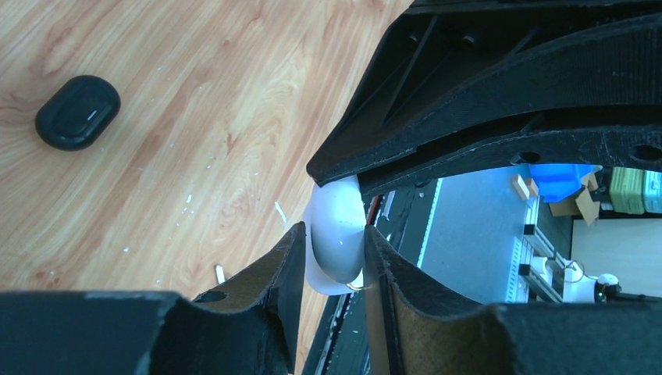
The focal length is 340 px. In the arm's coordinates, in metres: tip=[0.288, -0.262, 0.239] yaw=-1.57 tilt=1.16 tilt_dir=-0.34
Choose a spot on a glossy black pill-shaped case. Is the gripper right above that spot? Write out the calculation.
Glossy black pill-shaped case: at (76, 113)
Spot straight below the gripper: (333, 230)
Error right in the image ≈ -0.097 m
Error up in the image ≈ 0.091 m
Image right, in the arm's axes = (cos(yaw), sin(yaw)) = (cos(-1.57), sin(-1.57)) = (0.001, -1.000)
Image up, in the arm's axes = (-sin(yaw), cos(yaw)) = (1.000, 0.001)
Move = error right × image right + error up × image up = -0.097 × (0.001, -1.000) + 0.091 × (1.000, 0.001) = (0.091, 0.097) m
New position = tip + move = (0.288, -0.262) + (0.091, 0.097) = (0.379, -0.165) m
Distance to move = √(0.091² + 0.097²) = 0.133 m
Lined up (within 0.02 m)? 0.133 ≥ 0.02, so no
